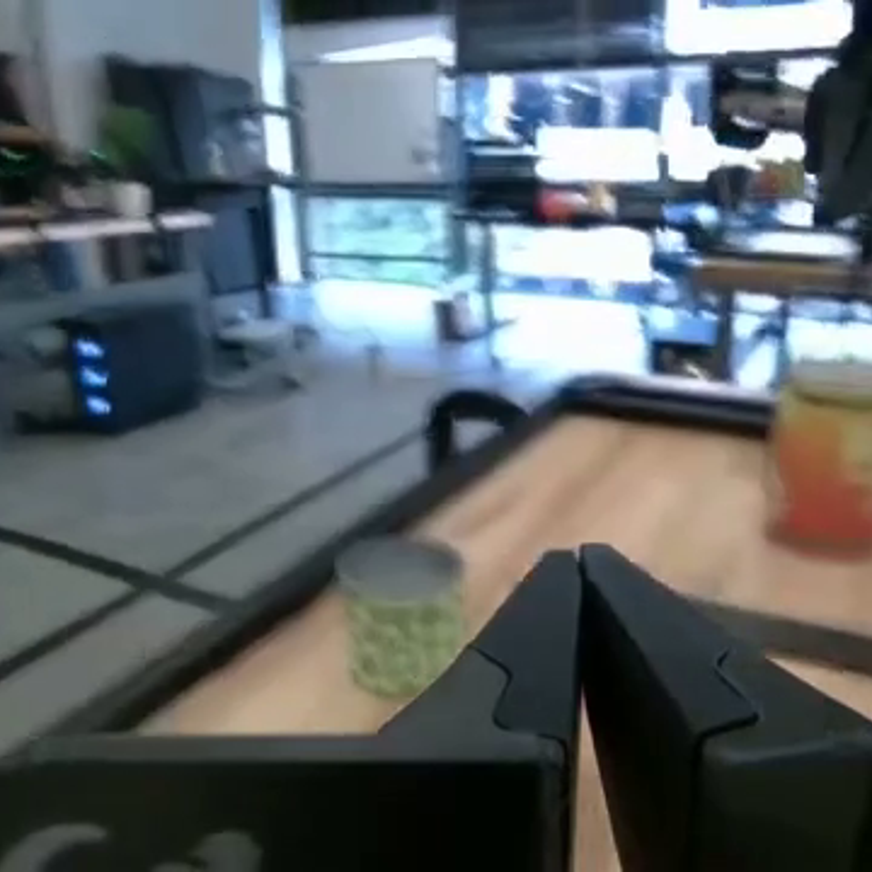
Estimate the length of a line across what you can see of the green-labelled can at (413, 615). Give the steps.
True span ≈ 5.7 cm
Edges: (348, 626), (460, 608)
Span in pixels = √((460 − 348)² + (626 − 608)²) = 113 px
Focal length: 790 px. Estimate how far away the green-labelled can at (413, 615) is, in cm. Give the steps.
Distance from the camera = focal length × true span ÷ span in pixels = 790 × 5.7 ÷ 113 = 39.8 cm
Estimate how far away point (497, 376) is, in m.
3.78
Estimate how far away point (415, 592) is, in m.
0.39
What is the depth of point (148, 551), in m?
2.19
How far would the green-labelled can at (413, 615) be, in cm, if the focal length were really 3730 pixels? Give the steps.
Distance from the camera = focal length × true span ÷ span in pixels = 3730 × 5.7 ÷ 113 = 188.2 cm
